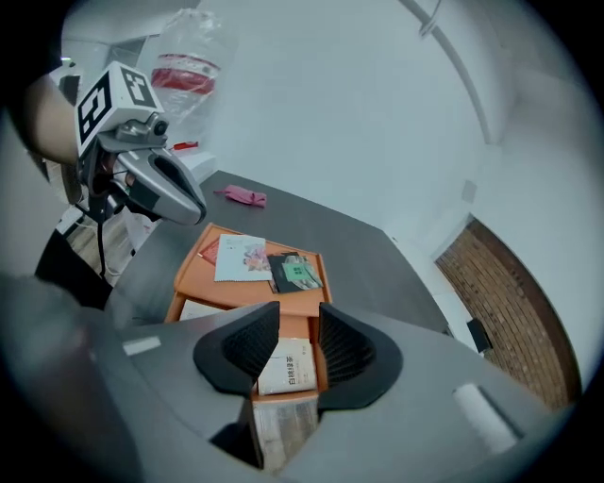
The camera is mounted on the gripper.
- How much further from the lens than the spot at pixel (x=196, y=263) is the green label @ (x=293, y=272) (inches)? Just the number.
= 2.6
- What is the depth value of the white printed packet @ (x=290, y=367) (inches)? Just the number.
= 6.7
- Taking depth into account, what's the distance between the white flowered packet @ (x=240, y=257) and the orange tray @ (x=189, y=274) (inches)? Just the number.
= 3.2
- The spot at pixel (x=346, y=211) is how far from the white printed packet @ (x=290, y=367) (inches)? Just the number.
= 33.6
- Find the distance between the white flowered packet @ (x=240, y=257) and the camera. I need it in inches. Just the number.
= 8.8
